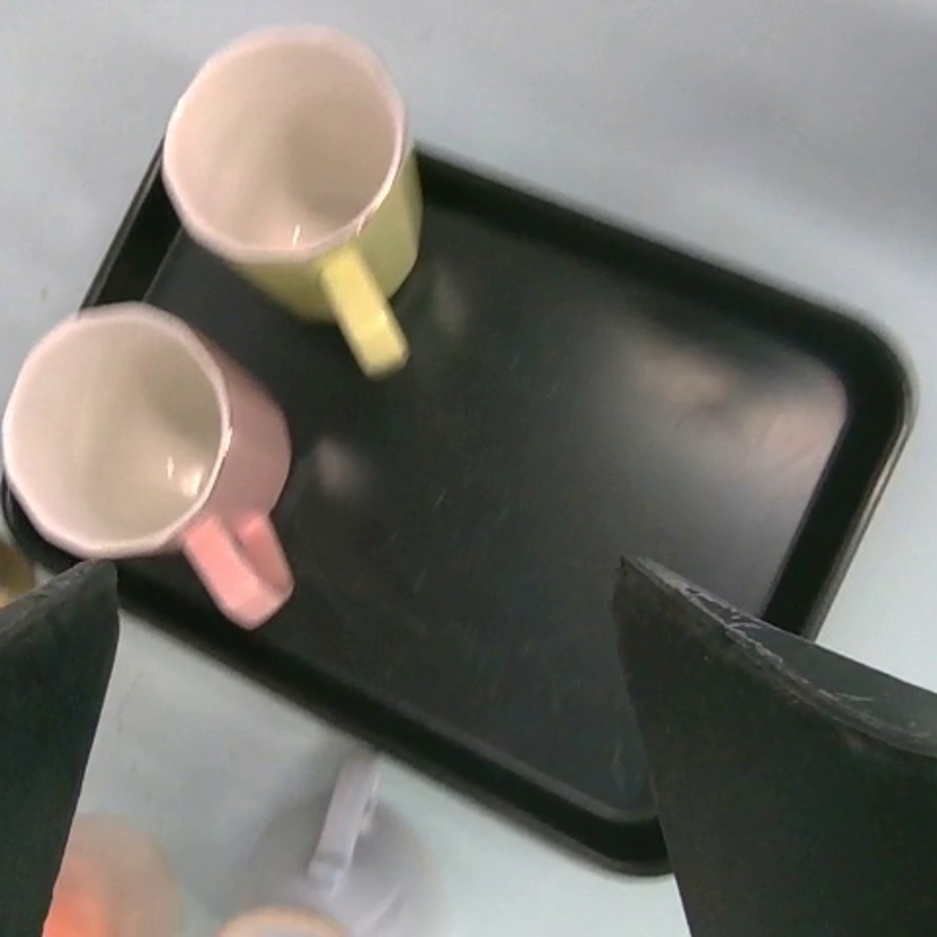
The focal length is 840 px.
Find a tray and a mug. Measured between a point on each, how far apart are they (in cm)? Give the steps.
Tray: pixel (639, 408), depth ≈ 36.1 cm
Mug: pixel (145, 428), depth ≈ 32.2 cm
Offset in the image plane ≈ 20.2 cm
Depth offset = 36.1 − 32.2 = 3.9 cm
Straight-line distance = √(offset in the image plane² + depth offset²) = √(20.2² + 3.9²) = 20.6 cm
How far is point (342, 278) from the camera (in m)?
0.285
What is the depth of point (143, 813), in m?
0.380
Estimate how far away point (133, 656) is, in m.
0.389
